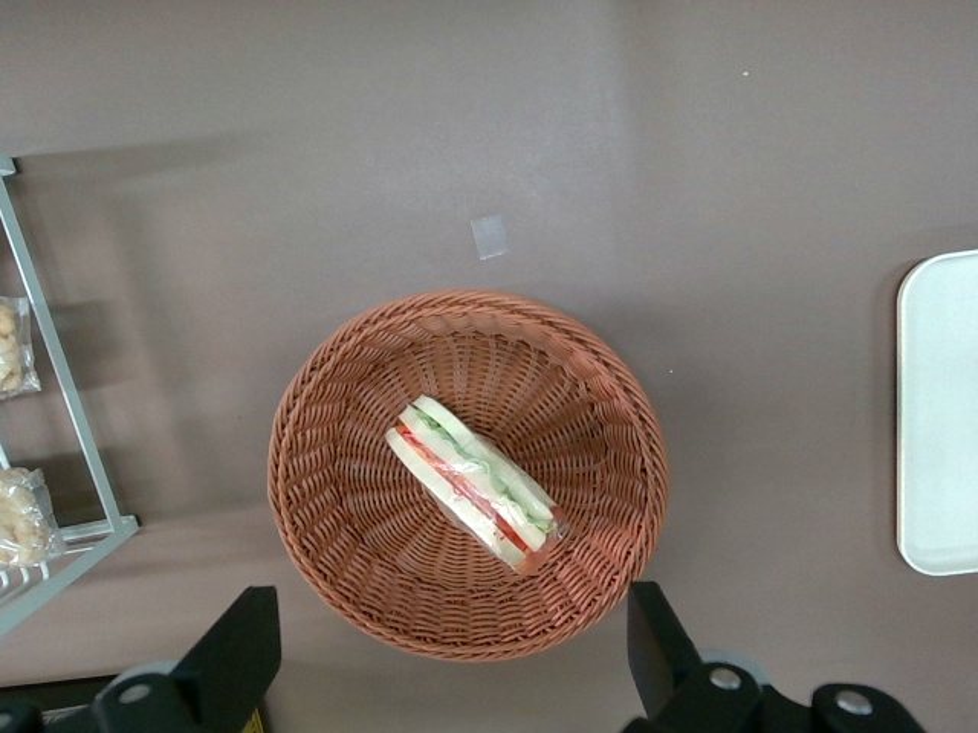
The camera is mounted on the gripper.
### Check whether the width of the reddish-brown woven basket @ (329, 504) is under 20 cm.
No

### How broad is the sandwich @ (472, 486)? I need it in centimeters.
5.5 cm

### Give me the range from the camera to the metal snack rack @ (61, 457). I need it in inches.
19.9 in

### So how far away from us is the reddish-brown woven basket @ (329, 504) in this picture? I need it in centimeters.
48.3 cm

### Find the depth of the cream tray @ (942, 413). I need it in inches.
18.4 in

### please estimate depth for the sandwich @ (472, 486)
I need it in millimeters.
398 mm

